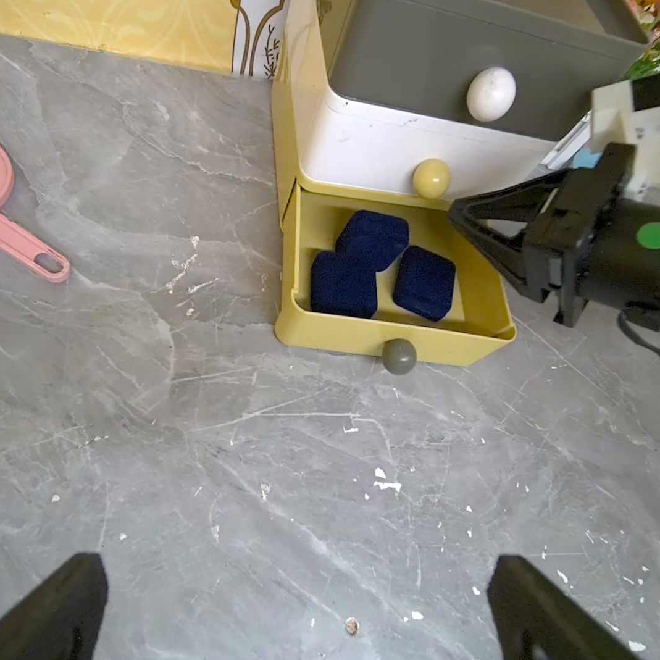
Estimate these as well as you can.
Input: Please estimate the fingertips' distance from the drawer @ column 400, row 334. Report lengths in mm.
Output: 271
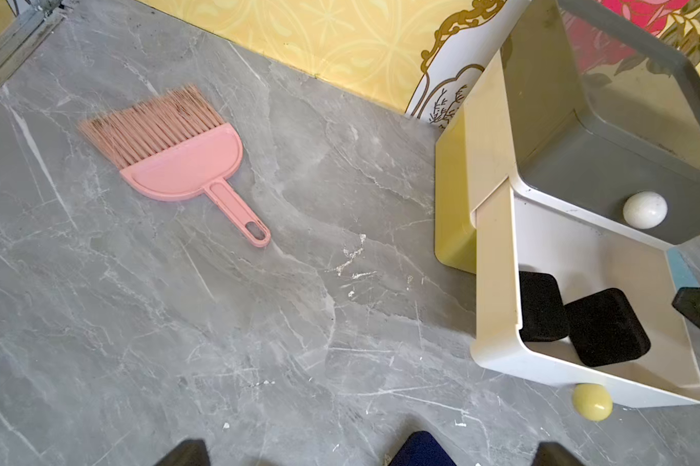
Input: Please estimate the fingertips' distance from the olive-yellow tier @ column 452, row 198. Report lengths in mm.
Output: 358
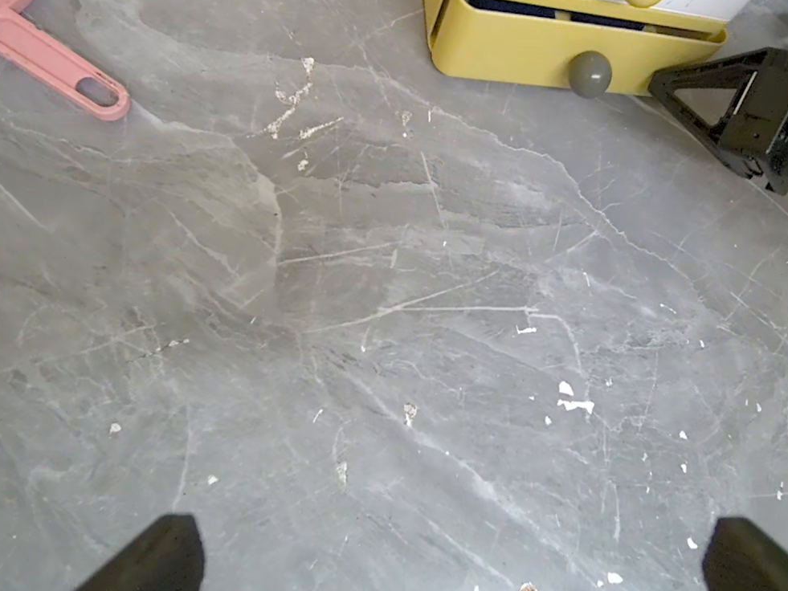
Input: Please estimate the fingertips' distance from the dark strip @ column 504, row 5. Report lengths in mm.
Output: 314
